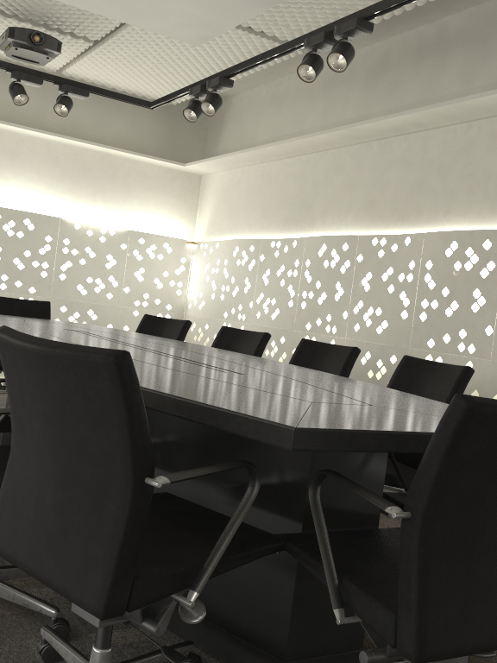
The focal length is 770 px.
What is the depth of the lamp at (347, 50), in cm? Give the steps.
Endpoints: (365, 19), (330, 68)
Real span ≈ 25.0 cm
Apparent span = √((365 − 330)² + (68 − 19)²) = 60 px
Distance from the camera = focal length × real span ÷ apparent span = 770 × 25.0 ÷ 60 = 320.8 cm
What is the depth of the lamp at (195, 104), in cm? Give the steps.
Endpoints: (200, 82), (189, 121)
Real span ≈ 23.0 cm
Apparent span = √((200 − 189)² + (121 − 82)²) = 41 px
Distance from the camera = focal length × real span ÷ apparent span = 770 × 23.0 ÷ 41 = 432.0 cm
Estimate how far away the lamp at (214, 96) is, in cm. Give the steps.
Endpoints: (228, 77), (206, 115)
Real span ≈ 23.9 cm
Apparent span = √((228 − 206)² + (115 − 77)²) = 44 px
Distance from the camera = focal length × real span ÷ apparent span = 770 × 23.9 ÷ 44 = 418.2 cm
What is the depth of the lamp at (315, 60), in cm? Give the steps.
Endpoints: (327, 31), (303, 81)
Real span ≈ 24.2 cm
Apparent span = √((327 − 303)² + (81 − 31)²) = 55 px
Distance from the camera = focal length × real span ÷ apparent span = 770 × 24.2 ÷ 55 = 338.8 cm
